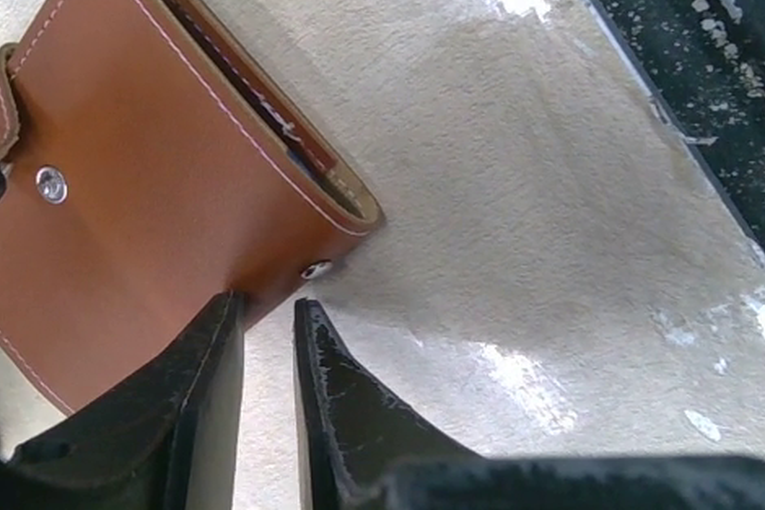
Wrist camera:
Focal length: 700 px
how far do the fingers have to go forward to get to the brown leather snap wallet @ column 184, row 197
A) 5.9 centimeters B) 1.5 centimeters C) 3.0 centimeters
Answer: B)
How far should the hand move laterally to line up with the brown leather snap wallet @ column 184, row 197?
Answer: Left: 1.6 centimeters.
